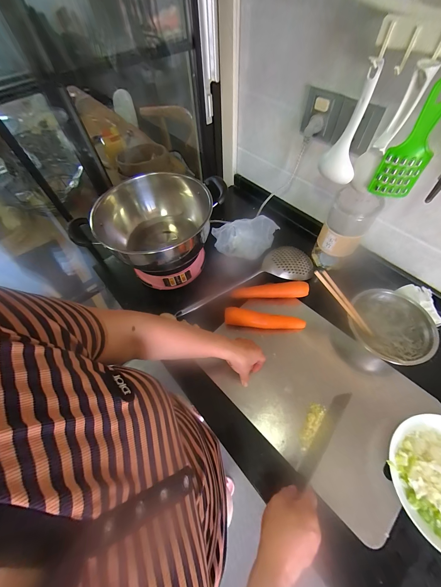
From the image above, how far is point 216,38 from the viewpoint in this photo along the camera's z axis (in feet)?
1.880

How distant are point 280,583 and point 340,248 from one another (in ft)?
1.935

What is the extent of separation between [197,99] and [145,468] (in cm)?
86.8

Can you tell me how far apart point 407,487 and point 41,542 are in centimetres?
50.9

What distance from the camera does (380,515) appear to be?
377 millimetres

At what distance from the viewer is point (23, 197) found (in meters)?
0.903

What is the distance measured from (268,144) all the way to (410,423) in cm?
77.7

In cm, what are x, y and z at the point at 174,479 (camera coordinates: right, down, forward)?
(-4.6, 18.6, 22.7)

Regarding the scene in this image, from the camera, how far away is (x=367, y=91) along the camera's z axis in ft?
1.186

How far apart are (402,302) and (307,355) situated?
23.3 cm

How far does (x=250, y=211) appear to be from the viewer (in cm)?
79.6

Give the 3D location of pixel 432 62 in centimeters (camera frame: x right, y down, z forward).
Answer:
(27.7, -30.3, 29.6)

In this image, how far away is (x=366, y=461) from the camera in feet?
1.376

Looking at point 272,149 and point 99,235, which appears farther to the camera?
point 272,149

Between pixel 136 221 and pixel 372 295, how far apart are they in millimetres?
613

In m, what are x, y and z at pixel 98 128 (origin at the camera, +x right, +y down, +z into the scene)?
(-0.517, -0.701, 0.962)

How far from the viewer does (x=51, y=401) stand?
0.548 ft

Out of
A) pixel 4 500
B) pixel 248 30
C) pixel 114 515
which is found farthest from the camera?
pixel 248 30

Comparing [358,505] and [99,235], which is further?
[99,235]

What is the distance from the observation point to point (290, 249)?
0.620 meters

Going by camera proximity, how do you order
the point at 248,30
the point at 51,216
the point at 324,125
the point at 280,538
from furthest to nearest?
the point at 51,216 > the point at 248,30 > the point at 324,125 > the point at 280,538

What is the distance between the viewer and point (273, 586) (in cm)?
25.3

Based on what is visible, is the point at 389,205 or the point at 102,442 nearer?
the point at 102,442
